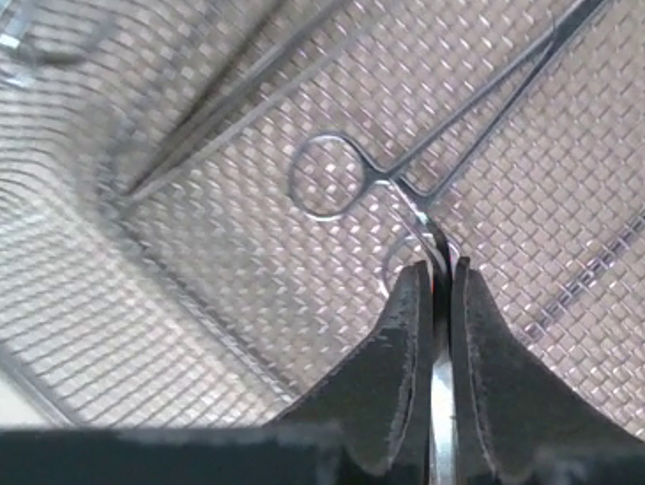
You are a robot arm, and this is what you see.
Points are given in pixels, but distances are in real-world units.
Between the spot at pixel column 472, row 416 and the spot at pixel column 227, row 397, the distance is 0.222 meters.
Seen from the camera, the spot at pixel column 642, row 151 lies at a depth of 0.229 meters.
The estimated depth of the spot at pixel column 294, row 137 from the camera is 0.266 meters.
The spot at pixel column 154, row 259 and the spot at pixel column 642, row 151 sit about 0.177 meters from each other.
The spot at pixel column 472, row 416 and the spot at pixel column 338, row 314 differ in depth, and the closer of them is the spot at pixel column 472, row 416.
The spot at pixel column 338, row 314 lies at a distance from the spot at pixel column 304, row 39 of about 0.095 meters.
Seen from the camera, the spot at pixel column 154, row 259 lies at a depth of 0.293 meters.
